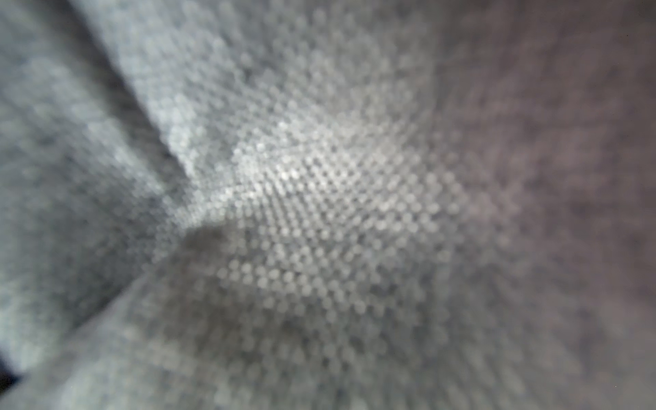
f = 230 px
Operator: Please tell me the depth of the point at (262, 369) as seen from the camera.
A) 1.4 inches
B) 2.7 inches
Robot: B) 2.7 inches
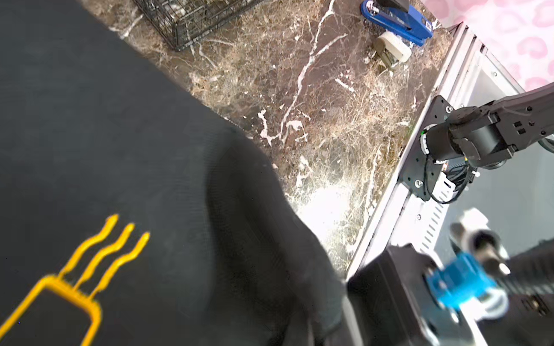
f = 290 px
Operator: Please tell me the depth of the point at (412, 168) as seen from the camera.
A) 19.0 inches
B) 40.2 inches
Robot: A) 19.0 inches
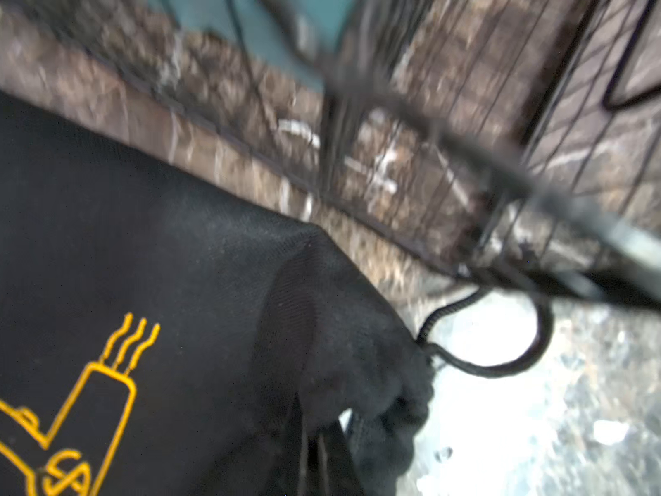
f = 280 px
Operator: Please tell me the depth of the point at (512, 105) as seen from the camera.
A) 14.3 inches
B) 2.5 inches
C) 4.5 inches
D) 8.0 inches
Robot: C) 4.5 inches
